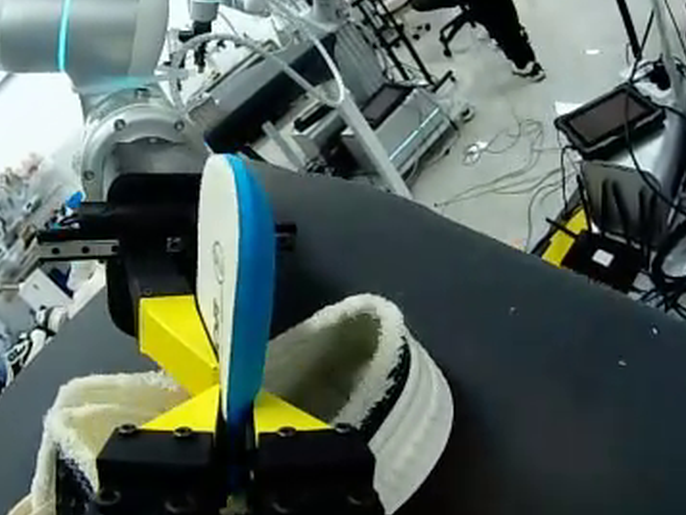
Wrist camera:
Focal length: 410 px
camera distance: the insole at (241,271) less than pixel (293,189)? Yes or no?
yes
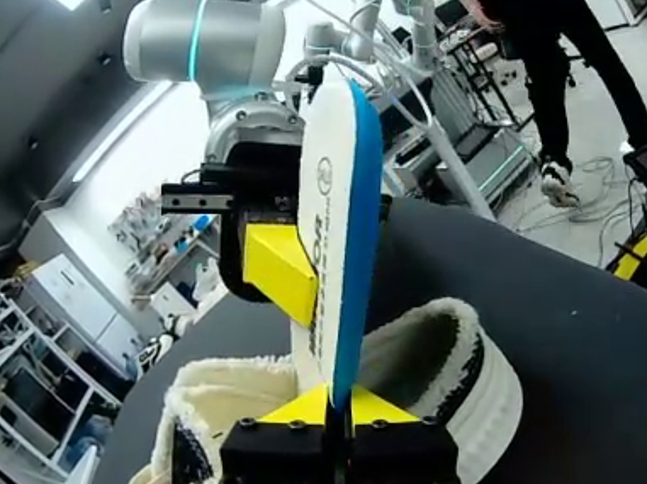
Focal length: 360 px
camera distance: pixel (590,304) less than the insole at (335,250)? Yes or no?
no
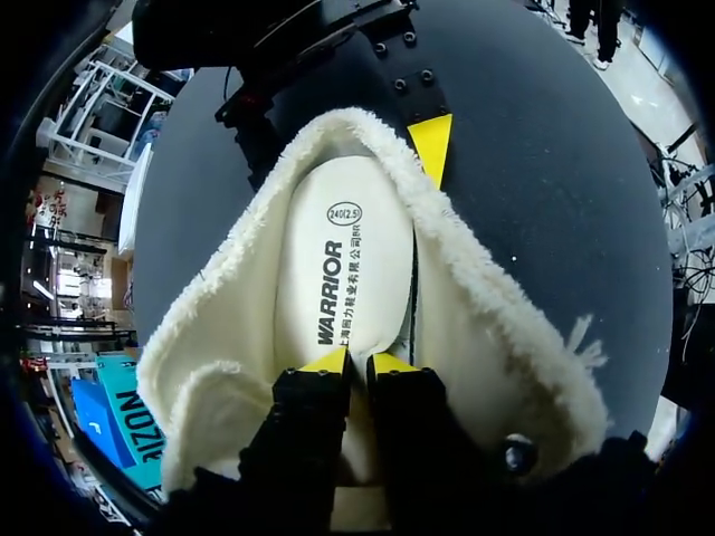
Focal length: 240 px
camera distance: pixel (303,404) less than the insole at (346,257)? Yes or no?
yes
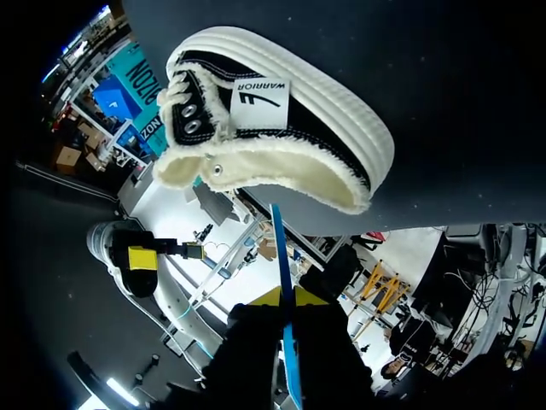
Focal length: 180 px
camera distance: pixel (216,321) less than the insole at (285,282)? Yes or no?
no
